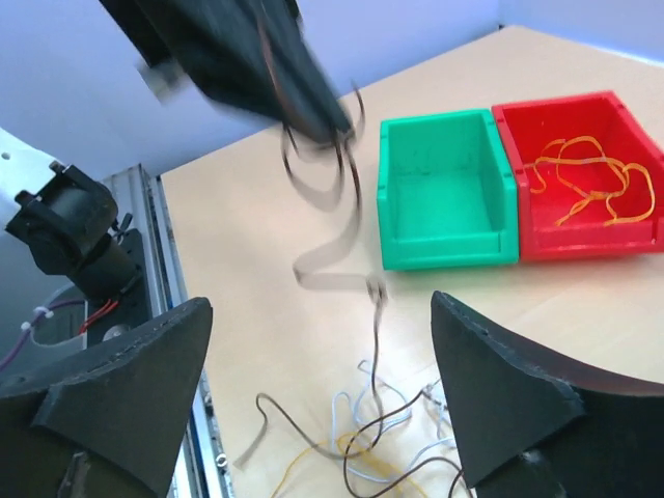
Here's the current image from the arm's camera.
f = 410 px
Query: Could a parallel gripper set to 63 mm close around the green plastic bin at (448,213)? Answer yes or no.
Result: No
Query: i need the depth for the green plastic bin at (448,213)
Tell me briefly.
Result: The green plastic bin at (448,213) appears at a camera distance of 450 mm.
